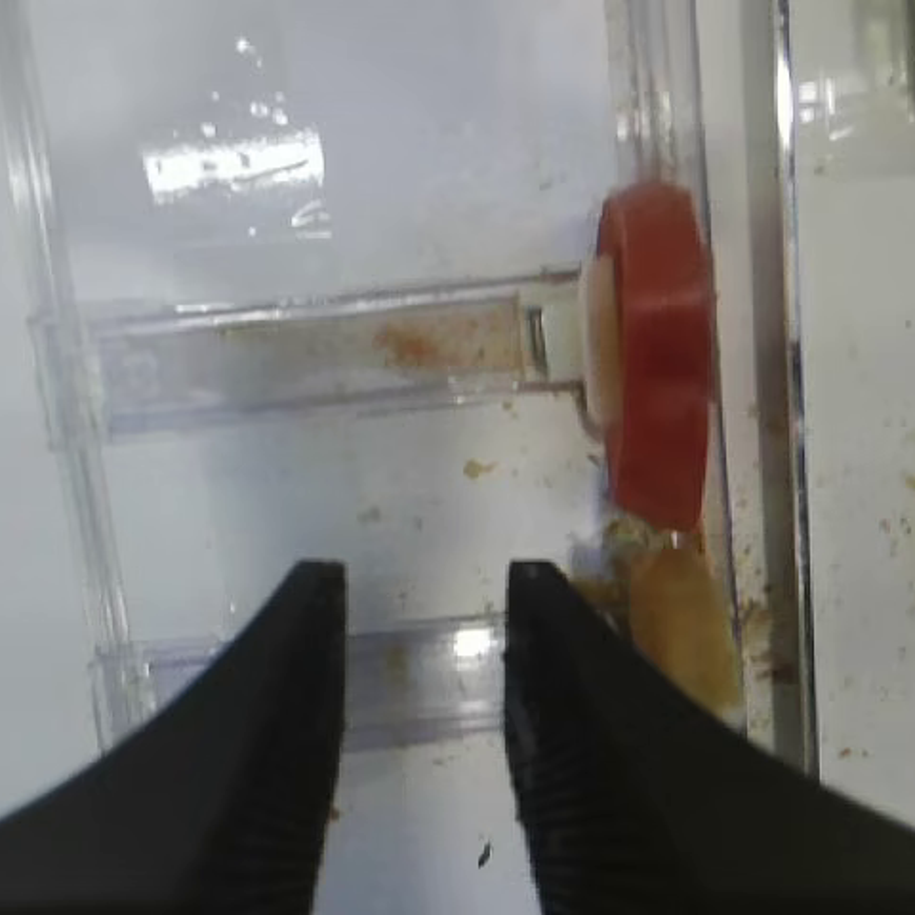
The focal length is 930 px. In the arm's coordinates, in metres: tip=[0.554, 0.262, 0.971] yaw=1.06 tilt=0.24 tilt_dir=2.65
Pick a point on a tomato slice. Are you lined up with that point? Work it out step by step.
Tomato slice: at (656, 443)
Where the gripper would land: (420, 441)
Error right in the picture ≈ 0.050 m
Error up in the picture ≈ 0.011 m
Picture right, in the arm's axes = (cos(yaw), sin(yaw)) = (cos(1.06), sin(1.06)) = (0.489, 0.872)
Picture up, in the arm's axes = (-sin(yaw), cos(yaw)) = (-0.872, 0.489)
Move = error right * picture right + error up * picture up = 0.050 * (0.489, 0.872) + 0.011 * (-0.872, 0.489) = (0.015, 0.049) m
Goal = tip + move = (0.554, 0.262) + (0.015, 0.049) = (0.569, 0.311) m
Distance to move = sqrt(0.015^2 + 0.049^2) = 0.051 m
Lined up (within 0.02 m)? 0.051 >= 0.02, so no
